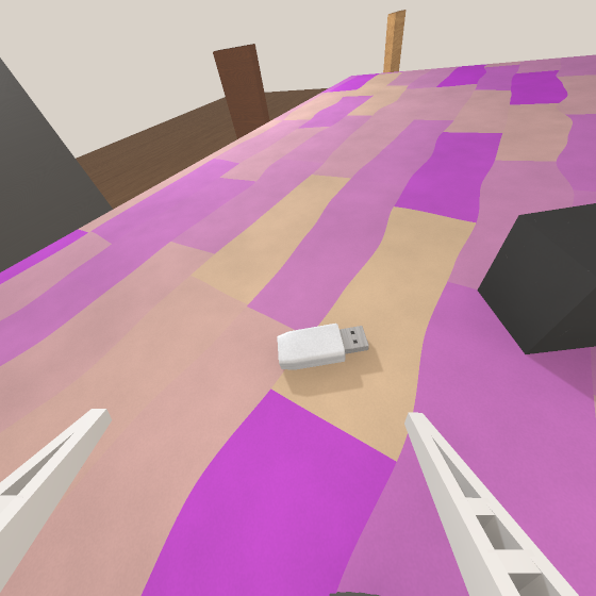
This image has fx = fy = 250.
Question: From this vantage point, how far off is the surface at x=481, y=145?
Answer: 25.9 cm

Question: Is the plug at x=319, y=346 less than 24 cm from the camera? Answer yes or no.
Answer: Yes

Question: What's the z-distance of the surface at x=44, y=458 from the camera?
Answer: 6.8 cm

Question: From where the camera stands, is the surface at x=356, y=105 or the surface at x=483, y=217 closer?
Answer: The surface at x=483, y=217

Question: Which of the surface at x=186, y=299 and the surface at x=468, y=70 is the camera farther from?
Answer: The surface at x=468, y=70

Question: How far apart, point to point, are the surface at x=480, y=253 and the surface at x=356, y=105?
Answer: 40.5 cm

